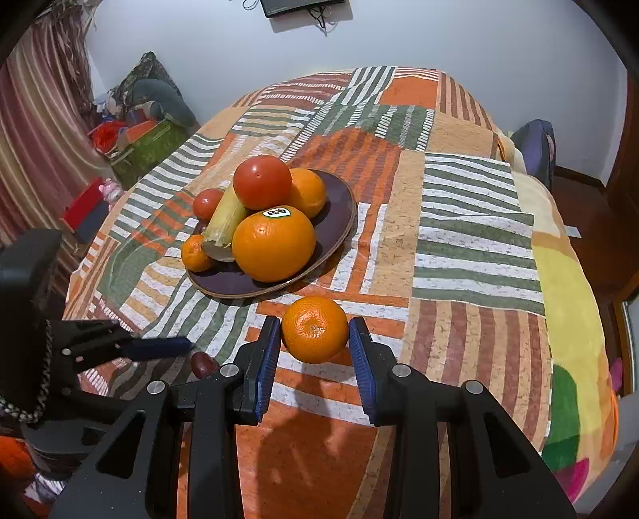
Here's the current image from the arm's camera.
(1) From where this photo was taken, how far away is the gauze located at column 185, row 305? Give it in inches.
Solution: not in this picture
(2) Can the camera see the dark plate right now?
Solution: yes
